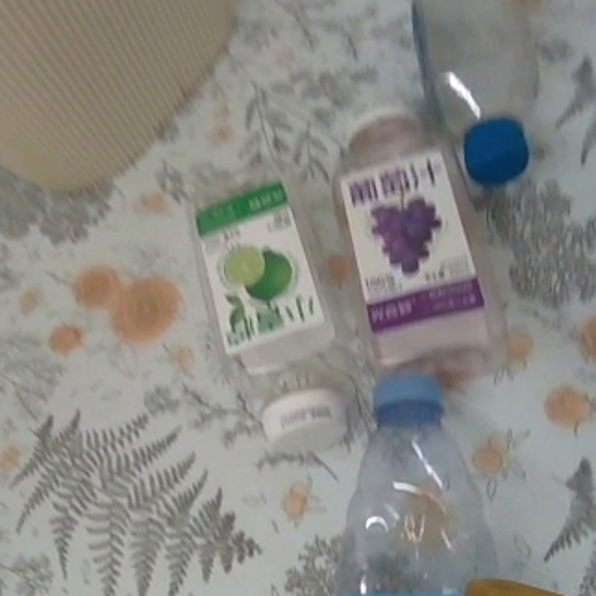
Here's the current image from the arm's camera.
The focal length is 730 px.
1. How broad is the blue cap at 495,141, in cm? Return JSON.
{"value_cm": 2.9}
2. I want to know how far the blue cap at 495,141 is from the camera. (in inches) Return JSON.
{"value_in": 14.2}
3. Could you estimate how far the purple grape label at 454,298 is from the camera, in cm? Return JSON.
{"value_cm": 33.4}
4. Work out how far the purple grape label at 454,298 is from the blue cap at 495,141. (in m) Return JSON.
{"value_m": 0.090}
